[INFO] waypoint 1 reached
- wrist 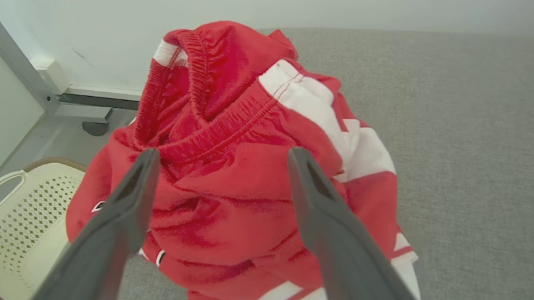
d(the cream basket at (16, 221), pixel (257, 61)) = 64cm
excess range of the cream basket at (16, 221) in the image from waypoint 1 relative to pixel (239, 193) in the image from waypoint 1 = 40cm
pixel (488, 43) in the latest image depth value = 38cm
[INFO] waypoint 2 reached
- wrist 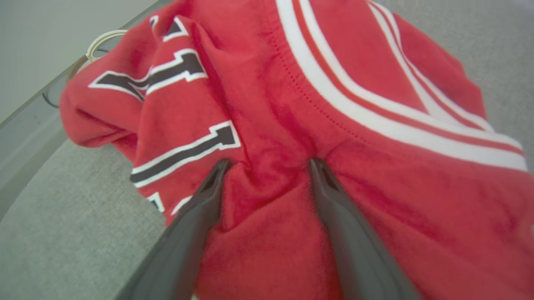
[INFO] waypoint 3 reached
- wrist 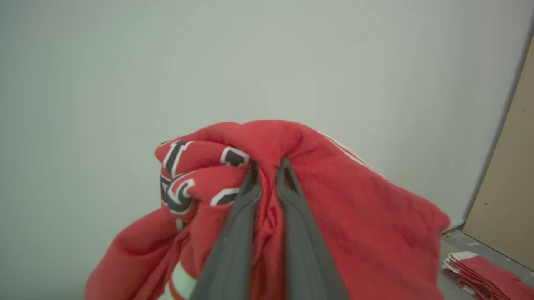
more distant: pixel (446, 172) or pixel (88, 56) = pixel (446, 172)
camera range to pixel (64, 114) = 34cm
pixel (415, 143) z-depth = 72cm
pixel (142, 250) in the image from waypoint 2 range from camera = 10cm
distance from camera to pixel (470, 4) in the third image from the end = 50cm
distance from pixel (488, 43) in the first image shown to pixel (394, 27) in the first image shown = 19cm
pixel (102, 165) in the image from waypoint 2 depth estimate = 11cm
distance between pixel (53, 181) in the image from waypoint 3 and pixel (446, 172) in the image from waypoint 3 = 128cm
